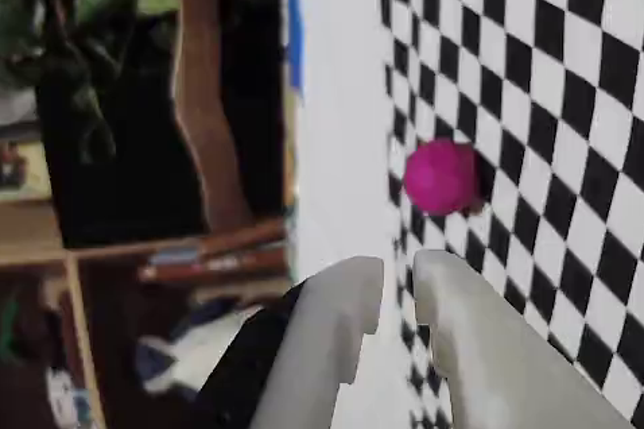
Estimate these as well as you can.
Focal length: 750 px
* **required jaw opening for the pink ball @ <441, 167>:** 3 centimetres
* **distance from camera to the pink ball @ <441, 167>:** 31 centimetres
